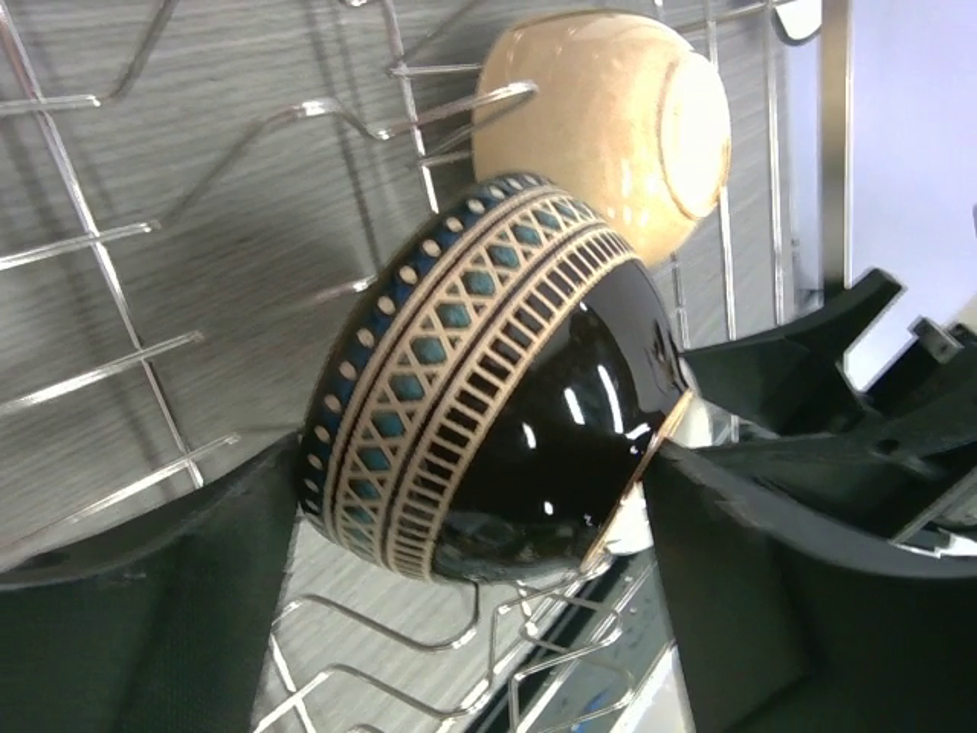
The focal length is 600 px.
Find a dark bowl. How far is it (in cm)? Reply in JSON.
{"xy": [499, 390], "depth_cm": 10.6}
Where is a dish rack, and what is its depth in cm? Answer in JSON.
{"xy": [504, 622], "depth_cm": 31.7}
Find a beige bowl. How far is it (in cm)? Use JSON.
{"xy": [626, 122], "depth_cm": 18.5}
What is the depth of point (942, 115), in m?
0.555
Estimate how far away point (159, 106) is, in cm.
17.0
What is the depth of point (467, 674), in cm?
29.8
